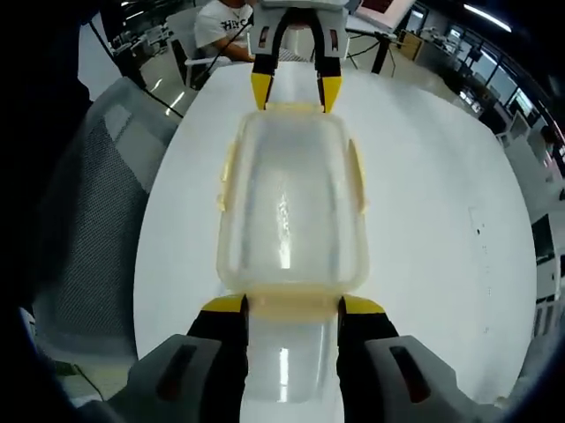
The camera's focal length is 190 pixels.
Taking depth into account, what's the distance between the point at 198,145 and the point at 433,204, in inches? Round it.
16
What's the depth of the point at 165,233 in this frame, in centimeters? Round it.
21
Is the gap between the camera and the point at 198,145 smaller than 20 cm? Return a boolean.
False
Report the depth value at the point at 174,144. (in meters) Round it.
0.27
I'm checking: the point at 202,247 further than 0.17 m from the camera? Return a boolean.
True
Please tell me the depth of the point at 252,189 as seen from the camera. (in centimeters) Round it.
19
